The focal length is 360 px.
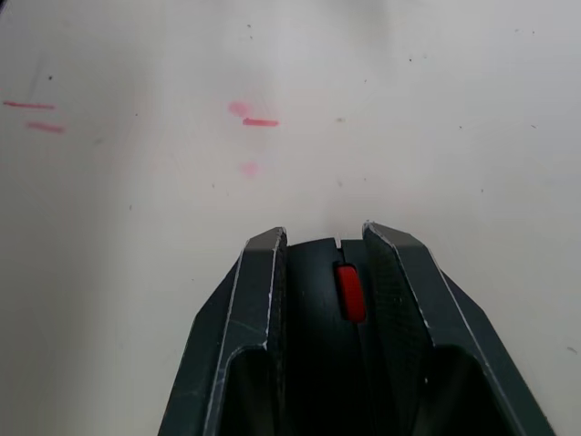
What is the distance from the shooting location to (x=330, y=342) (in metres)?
0.085

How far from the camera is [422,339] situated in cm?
6.0

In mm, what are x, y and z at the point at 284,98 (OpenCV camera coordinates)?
(-3, -47, 142)

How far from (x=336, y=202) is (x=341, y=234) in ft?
0.040

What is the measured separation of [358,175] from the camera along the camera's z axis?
12.8 cm

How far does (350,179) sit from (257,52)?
70 millimetres

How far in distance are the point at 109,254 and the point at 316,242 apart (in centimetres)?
6.7

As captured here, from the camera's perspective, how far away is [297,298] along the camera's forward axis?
91 mm

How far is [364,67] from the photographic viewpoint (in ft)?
0.483

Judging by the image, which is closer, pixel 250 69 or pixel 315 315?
pixel 315 315

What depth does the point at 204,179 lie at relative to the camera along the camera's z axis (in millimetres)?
127

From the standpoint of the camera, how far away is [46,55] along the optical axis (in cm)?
14.9

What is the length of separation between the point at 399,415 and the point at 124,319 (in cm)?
8.0

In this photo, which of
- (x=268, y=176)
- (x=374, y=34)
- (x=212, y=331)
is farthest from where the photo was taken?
(x=374, y=34)

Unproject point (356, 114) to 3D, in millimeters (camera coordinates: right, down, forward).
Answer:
(25, -40, 139)

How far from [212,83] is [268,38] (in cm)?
3.4

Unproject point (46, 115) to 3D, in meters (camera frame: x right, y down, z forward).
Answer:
(-0.094, -0.040, 0.137)

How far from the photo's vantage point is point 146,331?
0.105 meters

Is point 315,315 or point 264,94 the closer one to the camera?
point 315,315

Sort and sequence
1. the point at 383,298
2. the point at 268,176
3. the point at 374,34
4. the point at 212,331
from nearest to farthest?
the point at 212,331 < the point at 383,298 < the point at 268,176 < the point at 374,34

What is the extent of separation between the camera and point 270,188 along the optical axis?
126mm

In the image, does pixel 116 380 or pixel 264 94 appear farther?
pixel 264 94

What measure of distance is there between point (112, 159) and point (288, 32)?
91 mm
